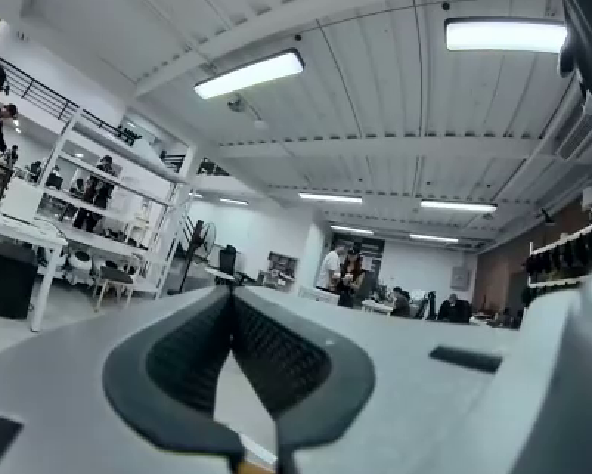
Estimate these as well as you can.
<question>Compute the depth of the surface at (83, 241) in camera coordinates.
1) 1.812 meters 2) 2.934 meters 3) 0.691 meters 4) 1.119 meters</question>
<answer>1) 1.812 meters</answer>
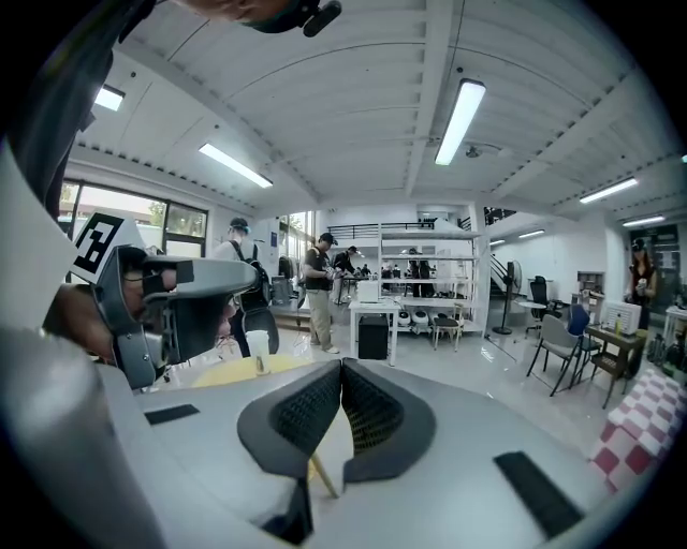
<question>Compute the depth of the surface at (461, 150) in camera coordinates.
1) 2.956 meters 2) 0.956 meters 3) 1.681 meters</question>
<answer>3) 1.681 meters</answer>
